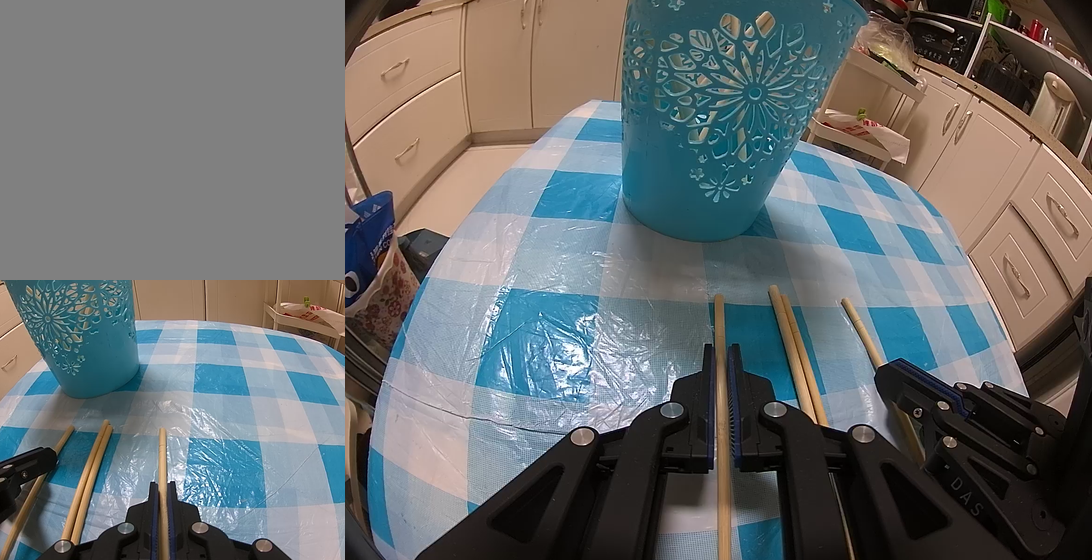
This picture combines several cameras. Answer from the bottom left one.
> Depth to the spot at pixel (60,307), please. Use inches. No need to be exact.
Its depth is about 5 in.
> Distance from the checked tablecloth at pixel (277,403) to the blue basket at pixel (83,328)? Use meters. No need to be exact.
approx 0.19 m
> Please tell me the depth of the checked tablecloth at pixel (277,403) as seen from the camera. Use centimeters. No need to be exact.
The checked tablecloth at pixel (277,403) sits about 18 cm away.
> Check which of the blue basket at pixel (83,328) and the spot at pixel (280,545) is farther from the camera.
My answer is the blue basket at pixel (83,328).
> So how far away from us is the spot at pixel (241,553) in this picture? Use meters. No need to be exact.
It's about 0.06 m away.
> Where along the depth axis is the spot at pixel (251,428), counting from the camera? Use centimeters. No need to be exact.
It's 16 cm away.
